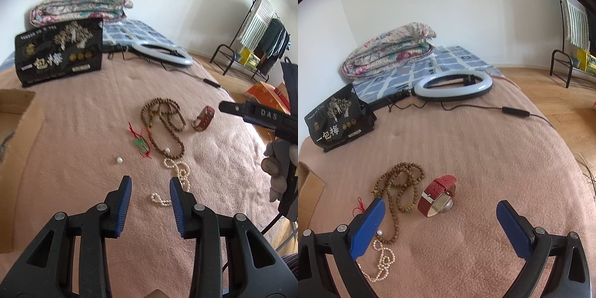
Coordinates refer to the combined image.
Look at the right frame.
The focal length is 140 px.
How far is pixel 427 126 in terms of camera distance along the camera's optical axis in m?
0.325

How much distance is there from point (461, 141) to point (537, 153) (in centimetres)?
15.1

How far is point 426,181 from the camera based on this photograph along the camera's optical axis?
0.229 meters

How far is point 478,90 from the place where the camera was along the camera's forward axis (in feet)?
1.134

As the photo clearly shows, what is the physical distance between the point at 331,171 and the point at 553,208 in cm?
50.0

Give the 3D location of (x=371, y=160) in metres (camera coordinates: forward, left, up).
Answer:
(0.286, 0.170, -0.023)

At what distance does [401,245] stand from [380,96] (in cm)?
58.8

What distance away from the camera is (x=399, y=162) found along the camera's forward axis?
26.6 cm

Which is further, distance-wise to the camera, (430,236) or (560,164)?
(560,164)

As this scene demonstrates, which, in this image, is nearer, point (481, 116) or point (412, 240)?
point (412, 240)

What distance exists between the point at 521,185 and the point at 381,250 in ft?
0.793

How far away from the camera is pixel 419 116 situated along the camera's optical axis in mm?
359

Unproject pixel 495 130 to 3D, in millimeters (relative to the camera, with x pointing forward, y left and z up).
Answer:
(278, -101, 40)

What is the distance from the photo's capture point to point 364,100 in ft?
1.861

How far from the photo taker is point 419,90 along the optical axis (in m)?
0.391

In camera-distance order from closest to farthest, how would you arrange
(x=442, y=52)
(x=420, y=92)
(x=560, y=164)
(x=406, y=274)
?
(x=406, y=274)
(x=560, y=164)
(x=420, y=92)
(x=442, y=52)

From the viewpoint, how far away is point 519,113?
0.961 feet

